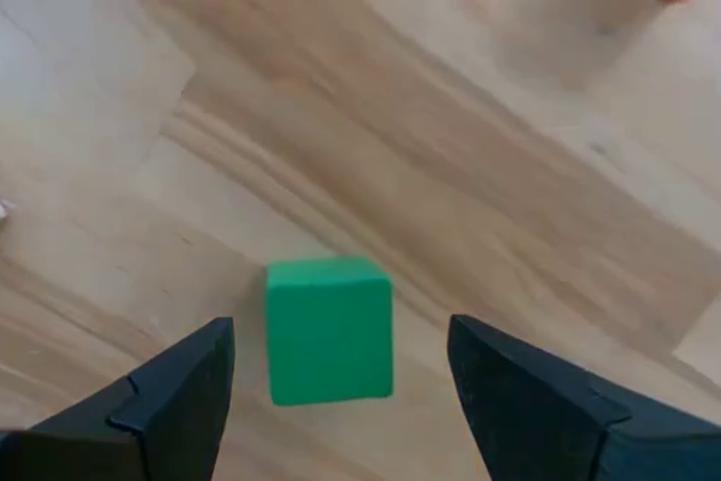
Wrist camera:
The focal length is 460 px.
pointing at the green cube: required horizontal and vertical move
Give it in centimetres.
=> 0.4 cm left; 0.4 cm down
